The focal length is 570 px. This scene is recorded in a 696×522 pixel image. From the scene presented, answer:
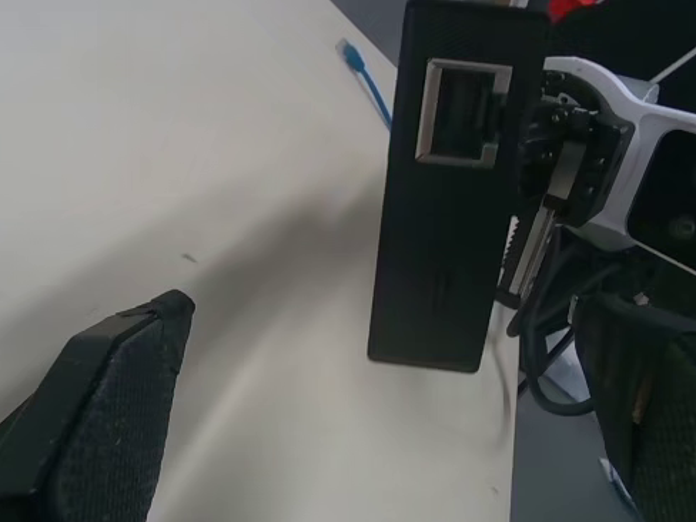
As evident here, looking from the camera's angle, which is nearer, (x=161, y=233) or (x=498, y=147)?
(x=498, y=147)

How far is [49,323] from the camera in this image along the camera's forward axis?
139 mm

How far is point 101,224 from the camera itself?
172 mm

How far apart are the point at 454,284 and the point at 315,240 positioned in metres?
0.12

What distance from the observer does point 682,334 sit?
7.6 centimetres

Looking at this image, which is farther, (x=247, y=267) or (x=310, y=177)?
(x=310, y=177)

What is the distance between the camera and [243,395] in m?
0.17

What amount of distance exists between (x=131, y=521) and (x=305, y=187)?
8.96 inches

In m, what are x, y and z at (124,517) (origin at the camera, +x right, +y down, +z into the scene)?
(-0.029, 0.033, 0.071)

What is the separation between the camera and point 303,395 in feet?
0.61

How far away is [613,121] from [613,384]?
0.12 metres

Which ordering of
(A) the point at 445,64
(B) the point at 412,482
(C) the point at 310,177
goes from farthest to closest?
(C) the point at 310,177 > (B) the point at 412,482 > (A) the point at 445,64

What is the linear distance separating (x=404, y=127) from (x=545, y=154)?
9.1 cm

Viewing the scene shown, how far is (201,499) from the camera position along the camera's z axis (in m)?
0.14

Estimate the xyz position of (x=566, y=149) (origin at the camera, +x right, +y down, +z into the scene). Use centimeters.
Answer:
(6.9, -3.6, 18.0)

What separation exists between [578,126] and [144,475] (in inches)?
6.20

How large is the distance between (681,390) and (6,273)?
0.14 m

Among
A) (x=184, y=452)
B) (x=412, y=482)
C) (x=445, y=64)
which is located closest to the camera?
(x=445, y=64)

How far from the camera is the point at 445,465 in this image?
8.65 inches

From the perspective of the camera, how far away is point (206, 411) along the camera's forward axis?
0.16 metres

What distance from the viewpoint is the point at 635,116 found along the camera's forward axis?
7.24 inches

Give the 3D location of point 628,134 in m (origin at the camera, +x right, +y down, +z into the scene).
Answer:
(0.087, -0.039, 0.176)

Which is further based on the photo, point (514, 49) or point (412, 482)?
point (412, 482)
